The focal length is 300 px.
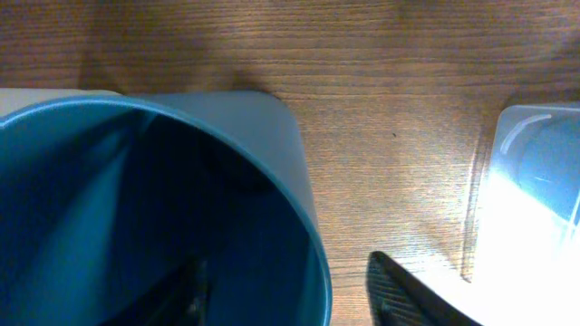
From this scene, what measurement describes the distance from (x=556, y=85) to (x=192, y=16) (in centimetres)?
25.9

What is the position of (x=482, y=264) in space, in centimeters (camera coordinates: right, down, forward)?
(16.4, 8.7, 24.9)

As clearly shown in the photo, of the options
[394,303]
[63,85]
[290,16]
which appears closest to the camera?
[394,303]

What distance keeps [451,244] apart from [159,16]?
288mm

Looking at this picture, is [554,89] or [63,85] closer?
[554,89]

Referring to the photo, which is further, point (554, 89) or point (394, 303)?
point (554, 89)

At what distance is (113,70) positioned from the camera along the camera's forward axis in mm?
220

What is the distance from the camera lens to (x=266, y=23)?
0.20 metres

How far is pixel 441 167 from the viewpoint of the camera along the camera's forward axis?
22.6 cm

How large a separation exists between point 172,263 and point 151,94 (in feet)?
0.47

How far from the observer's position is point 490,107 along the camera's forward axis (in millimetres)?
210

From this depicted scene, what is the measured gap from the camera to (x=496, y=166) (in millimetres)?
221

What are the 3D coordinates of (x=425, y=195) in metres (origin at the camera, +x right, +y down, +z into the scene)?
(0.107, 0.025, 0.234)

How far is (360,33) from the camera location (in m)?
0.20

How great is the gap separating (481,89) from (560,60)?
52mm

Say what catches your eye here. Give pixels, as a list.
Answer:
- cup [136, 208]

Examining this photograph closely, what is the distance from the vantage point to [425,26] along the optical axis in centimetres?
19.7

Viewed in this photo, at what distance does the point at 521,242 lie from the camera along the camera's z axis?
0.24 m
